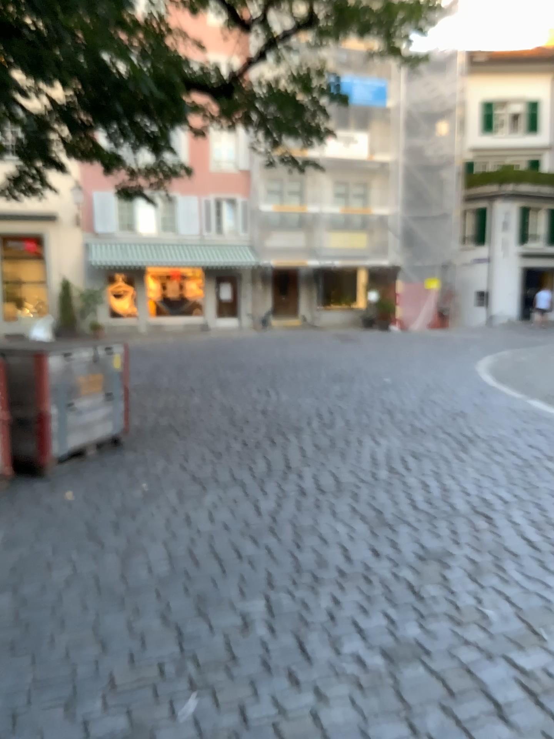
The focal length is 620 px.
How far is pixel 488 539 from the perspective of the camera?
3557 millimetres

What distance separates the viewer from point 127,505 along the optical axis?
420cm

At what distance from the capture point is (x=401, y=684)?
2.22m

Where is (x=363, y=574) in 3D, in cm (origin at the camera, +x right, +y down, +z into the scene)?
(44, 108, 313)

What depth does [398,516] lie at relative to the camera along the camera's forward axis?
13.0 ft

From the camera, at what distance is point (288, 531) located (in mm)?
3750

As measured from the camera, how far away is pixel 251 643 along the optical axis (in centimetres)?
250

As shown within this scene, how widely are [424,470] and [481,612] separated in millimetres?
2276

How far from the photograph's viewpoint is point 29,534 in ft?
12.1

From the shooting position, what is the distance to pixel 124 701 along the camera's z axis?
215 cm

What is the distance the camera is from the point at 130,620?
2701mm

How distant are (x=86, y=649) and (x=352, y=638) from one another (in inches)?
42.1

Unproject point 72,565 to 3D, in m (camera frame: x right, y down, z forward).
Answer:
(-1.07, 1.08, 3.26)

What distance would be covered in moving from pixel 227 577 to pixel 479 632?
122cm

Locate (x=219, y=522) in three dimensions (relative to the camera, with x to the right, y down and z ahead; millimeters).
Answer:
(-356, 1014, 3898)
